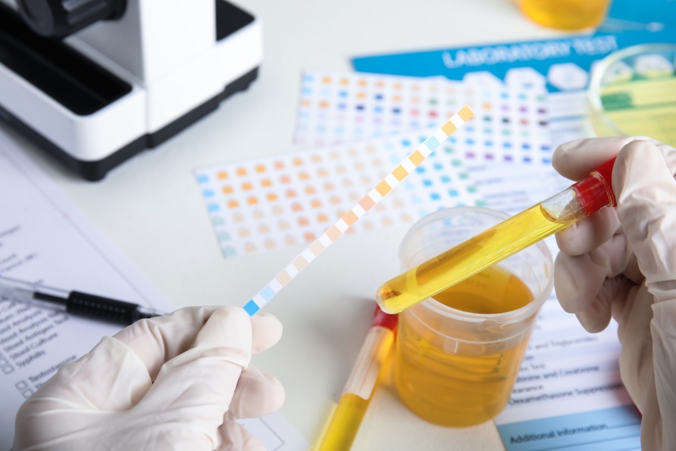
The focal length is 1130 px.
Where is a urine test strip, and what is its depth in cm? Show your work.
Pixel: (357, 210)
Opposite edges: (246, 312), (469, 109)
Size in pixels = sqrt((469 - 246)^2 + (312 - 109)^2) = 302 px
Actual size: about 10.1 cm
Distance from the camera = focal length * actual size / size in pixels = 1130 * 10.1 / 302 = 37.8 cm
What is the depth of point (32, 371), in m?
0.407
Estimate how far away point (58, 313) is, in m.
0.428
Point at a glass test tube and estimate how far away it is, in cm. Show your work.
Pixel: (499, 241)
Opposite edges: (379, 304), (611, 182)
Size in pixels = sqrt((611 - 379)^2 + (304 - 182)^2) = 262 px
Actual size: about 8.7 cm
Distance from the camera = focal length * actual size / size in pixels = 1130 * 8.7 / 262 = 37.5 cm
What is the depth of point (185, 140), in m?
0.509
